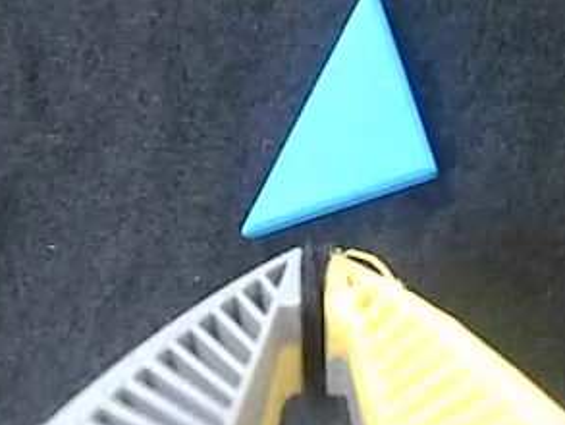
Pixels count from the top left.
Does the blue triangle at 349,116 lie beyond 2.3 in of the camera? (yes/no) Yes
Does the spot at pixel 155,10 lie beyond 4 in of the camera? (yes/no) Yes
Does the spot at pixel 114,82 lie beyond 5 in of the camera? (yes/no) Yes
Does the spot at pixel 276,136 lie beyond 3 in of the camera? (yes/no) Yes
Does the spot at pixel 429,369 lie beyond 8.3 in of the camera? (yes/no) No
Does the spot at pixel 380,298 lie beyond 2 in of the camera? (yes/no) Yes
